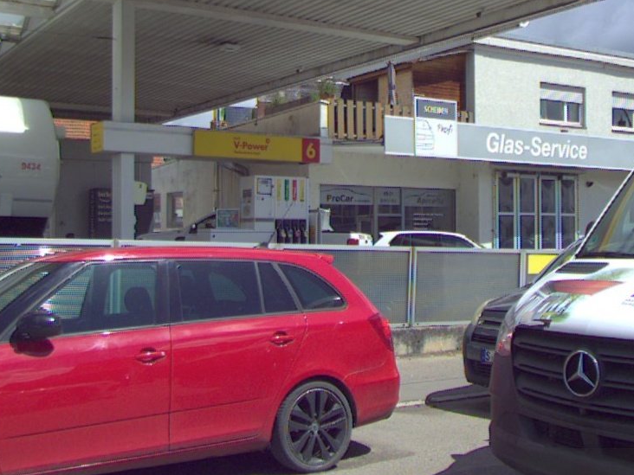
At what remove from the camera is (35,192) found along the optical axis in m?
14.2

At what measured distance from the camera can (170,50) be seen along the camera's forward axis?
60.6 ft

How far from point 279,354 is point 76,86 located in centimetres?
1910

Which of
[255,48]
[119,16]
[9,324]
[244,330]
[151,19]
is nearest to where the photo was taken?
[9,324]

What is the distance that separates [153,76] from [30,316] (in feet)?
58.1

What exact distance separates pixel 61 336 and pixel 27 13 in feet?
43.1

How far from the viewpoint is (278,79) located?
20941 millimetres

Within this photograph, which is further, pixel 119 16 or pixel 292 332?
pixel 119 16

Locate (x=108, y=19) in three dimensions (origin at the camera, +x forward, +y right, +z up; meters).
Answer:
(13.40, -3.33, 3.35)

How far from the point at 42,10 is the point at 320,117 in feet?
28.6

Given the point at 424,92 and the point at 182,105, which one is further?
the point at 182,105

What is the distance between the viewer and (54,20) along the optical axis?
51.5 feet

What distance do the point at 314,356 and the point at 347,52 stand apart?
13.6 m

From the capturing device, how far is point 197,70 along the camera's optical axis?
20.8m

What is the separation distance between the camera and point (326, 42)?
17650mm

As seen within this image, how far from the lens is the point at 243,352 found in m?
5.33

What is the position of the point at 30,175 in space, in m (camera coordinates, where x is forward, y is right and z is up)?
(13.99, -4.77, 1.00)

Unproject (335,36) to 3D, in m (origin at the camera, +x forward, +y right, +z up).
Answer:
(17.21, 0.36, 3.91)

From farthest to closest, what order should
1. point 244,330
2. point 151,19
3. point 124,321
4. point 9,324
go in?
point 151,19 → point 244,330 → point 124,321 → point 9,324

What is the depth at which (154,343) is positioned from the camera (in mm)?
5041

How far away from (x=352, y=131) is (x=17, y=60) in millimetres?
8639

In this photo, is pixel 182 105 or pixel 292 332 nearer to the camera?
pixel 292 332

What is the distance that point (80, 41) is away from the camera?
57.2 ft
